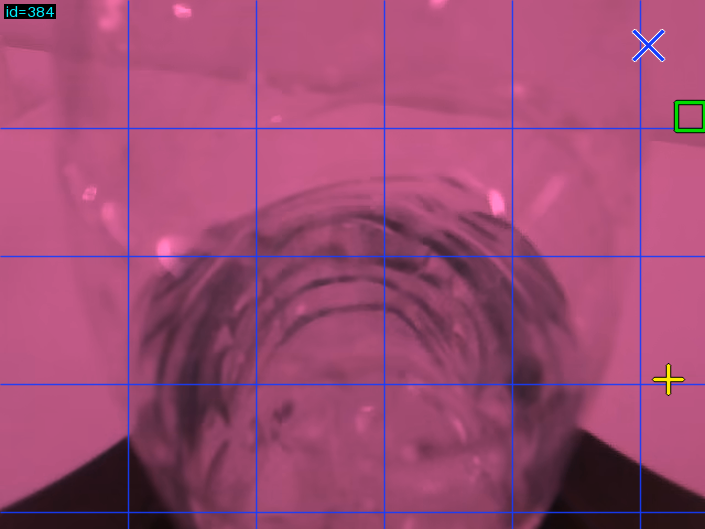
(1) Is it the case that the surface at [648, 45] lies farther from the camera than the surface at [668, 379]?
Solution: yes
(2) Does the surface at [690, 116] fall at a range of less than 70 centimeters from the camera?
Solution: yes
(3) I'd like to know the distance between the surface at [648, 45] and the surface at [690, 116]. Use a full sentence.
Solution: From the surface at [648, 45] to the surface at [690, 116] it is 6.4 centimeters.
